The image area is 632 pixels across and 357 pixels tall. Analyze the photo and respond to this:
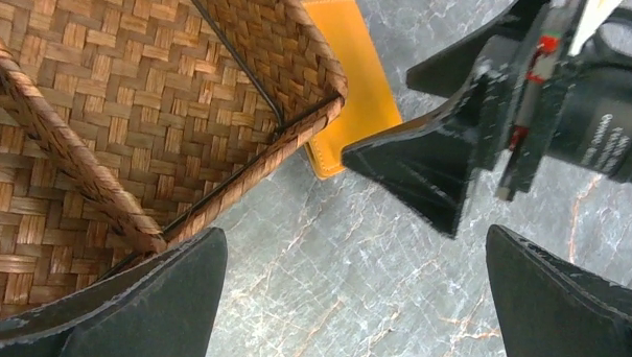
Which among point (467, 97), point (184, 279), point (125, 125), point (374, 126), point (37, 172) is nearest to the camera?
point (184, 279)

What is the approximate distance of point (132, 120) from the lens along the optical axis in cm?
23.8

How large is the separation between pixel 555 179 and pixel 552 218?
0.039 m

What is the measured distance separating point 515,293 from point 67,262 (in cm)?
19.4

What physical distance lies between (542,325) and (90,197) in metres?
0.193

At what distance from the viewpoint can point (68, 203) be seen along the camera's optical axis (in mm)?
219

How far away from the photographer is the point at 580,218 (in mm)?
415

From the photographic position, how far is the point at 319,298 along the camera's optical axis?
0.899 ft

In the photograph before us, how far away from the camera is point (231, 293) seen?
25.1 cm

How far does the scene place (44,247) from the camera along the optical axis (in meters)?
0.213

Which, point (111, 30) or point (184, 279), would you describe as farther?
point (111, 30)

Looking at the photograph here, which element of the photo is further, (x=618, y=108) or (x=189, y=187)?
(x=189, y=187)

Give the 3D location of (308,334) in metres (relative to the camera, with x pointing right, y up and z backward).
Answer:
(-0.004, -0.092, -0.268)

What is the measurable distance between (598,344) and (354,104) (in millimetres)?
224

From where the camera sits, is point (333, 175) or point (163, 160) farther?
point (333, 175)

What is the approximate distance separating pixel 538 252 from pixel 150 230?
12.5cm

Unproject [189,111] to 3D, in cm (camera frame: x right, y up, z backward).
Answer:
(-6.8, 3.6, -25.2)

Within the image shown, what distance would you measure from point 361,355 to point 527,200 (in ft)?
0.677

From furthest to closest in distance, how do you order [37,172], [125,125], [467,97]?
[125,125]
[37,172]
[467,97]

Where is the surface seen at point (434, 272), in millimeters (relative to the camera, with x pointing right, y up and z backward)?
(86, -68, -319)

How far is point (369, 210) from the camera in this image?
300 millimetres

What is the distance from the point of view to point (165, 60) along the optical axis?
250 mm

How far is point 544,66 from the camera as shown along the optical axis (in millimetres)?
169
